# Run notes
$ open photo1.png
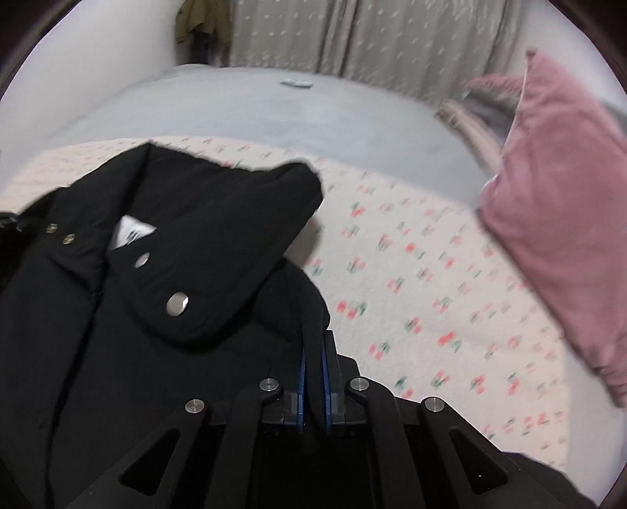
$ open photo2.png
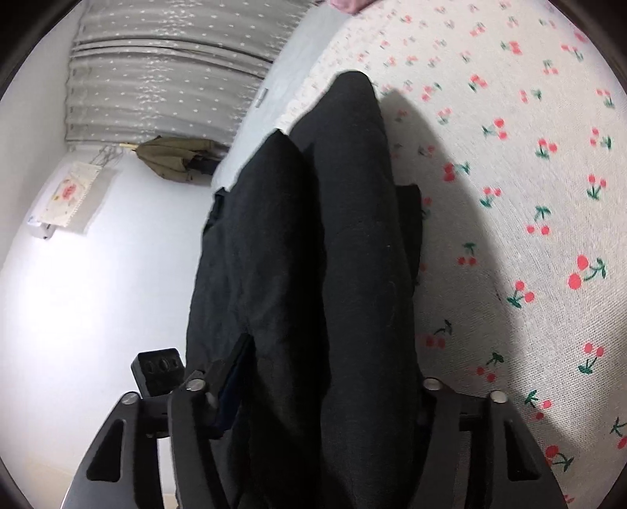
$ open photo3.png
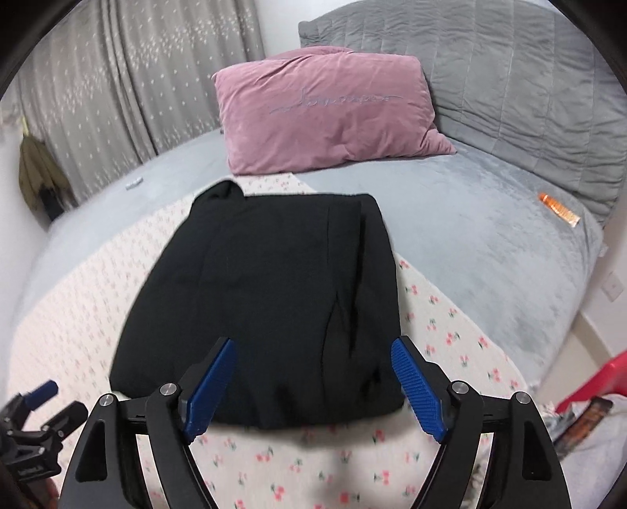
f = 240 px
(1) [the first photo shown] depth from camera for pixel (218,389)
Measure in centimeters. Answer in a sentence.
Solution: The image puts pixel (218,389) at a depth of 10.6 centimetres.
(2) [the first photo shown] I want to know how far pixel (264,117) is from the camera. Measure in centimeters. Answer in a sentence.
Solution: Pixel (264,117) is at a depth of 33.7 centimetres.
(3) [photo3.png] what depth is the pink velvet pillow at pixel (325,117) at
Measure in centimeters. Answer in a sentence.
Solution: The pink velvet pillow at pixel (325,117) is at a depth of 48.0 centimetres.
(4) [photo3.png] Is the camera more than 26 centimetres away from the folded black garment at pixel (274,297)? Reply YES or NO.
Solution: NO
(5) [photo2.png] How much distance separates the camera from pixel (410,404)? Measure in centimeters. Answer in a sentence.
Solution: Pixel (410,404) is at a depth of 6.5 centimetres.
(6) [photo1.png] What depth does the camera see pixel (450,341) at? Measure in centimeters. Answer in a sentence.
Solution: The depth of pixel (450,341) is 14.4 centimetres.
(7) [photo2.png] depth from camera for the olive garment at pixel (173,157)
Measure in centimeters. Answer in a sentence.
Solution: Looking through the camera, the olive garment at pixel (173,157) is about 182.9 centimetres away.
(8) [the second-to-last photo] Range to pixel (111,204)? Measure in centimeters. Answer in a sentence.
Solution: Measured from the camera, pixel (111,204) is 156.8 centimetres away.
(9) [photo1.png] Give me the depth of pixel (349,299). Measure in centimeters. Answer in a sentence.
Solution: The estimated depth of pixel (349,299) from the camera is 15.9 centimetres.
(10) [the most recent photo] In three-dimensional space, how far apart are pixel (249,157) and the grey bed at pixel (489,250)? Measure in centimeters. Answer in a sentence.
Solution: The distance of pixel (249,157) from the grey bed at pixel (489,250) is about 55.3 centimetres.
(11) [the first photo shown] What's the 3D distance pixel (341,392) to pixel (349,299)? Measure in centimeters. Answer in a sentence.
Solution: As the crow flies, pixel (341,392) to pixel (349,299) is 8.9 centimetres.
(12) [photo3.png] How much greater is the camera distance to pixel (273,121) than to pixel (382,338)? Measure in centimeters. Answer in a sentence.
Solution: Along the viewing axis, pixel (273,121) lies beyond pixel (382,338) by 31.3 centimetres.
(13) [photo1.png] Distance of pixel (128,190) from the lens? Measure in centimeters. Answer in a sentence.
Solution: From the lens, pixel (128,190) is about 16.6 centimetres away.
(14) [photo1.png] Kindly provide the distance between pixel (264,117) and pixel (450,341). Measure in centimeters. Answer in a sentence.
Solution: The real-world distance between pixel (264,117) and pixel (450,341) is approximately 40.4 centimetres.
